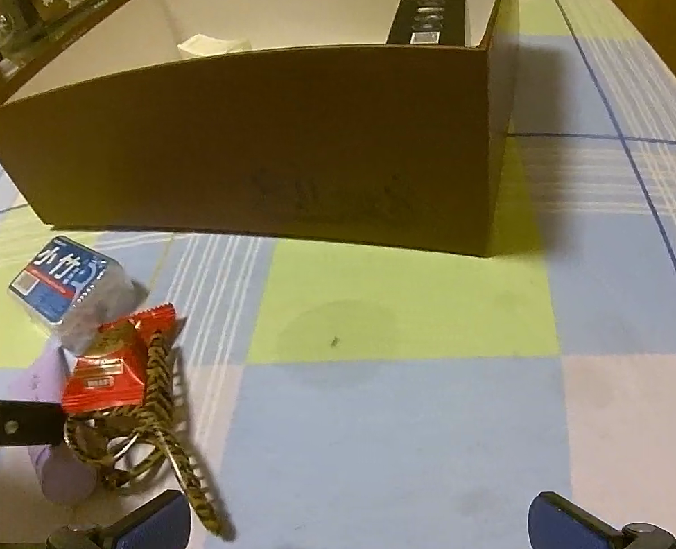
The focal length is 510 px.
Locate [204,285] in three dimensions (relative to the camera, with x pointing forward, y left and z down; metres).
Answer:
(0.283, 0.074, 0.005)

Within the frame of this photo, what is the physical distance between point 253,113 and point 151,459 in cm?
16.5

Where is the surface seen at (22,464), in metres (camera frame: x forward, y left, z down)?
(0.228, 0.174, 0.095)

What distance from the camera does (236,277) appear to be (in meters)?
0.281

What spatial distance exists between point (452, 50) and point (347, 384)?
5.71 inches

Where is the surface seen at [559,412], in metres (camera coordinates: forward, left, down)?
(0.193, -0.091, 0.054)

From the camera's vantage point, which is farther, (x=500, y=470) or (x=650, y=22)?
(x=650, y=22)

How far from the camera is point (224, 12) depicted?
0.447m

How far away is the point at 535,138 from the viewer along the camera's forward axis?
0.317 m

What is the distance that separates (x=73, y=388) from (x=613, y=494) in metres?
0.242

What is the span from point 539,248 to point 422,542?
0.159 m

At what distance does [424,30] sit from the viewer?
0.274 m

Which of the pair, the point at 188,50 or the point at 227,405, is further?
the point at 188,50

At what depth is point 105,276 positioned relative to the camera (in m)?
0.272

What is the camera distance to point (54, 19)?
21.39 inches

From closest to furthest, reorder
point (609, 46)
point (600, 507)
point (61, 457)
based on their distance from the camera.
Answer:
1. point (600, 507)
2. point (61, 457)
3. point (609, 46)

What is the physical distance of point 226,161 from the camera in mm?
263

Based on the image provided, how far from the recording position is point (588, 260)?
242mm

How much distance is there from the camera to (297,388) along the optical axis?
0.226 metres

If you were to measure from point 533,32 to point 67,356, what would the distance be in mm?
464

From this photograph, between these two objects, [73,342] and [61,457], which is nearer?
[61,457]

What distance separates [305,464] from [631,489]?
13.4cm

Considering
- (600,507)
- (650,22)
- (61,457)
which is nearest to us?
(600,507)
